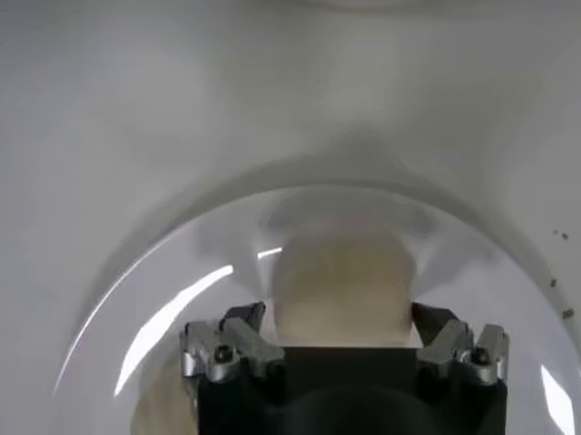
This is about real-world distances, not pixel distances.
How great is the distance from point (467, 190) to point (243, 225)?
0.142m

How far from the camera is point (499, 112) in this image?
237 millimetres

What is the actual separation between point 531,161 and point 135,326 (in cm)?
26.4

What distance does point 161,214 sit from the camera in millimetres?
249

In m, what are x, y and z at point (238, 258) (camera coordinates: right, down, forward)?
(-0.030, 0.024, 0.234)

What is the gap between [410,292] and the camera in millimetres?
232

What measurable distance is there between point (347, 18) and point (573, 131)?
16.3 cm

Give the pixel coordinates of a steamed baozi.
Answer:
(340, 281)

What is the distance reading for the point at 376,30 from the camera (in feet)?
0.800

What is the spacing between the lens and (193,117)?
0.250 m

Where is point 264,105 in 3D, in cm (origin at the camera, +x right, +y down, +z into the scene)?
(-1.6, -7.1, 24.7)

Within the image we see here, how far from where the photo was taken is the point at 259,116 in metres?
0.247

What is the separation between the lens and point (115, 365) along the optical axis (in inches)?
9.18

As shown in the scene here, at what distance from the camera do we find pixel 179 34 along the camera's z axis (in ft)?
0.825

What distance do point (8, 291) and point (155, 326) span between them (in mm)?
98
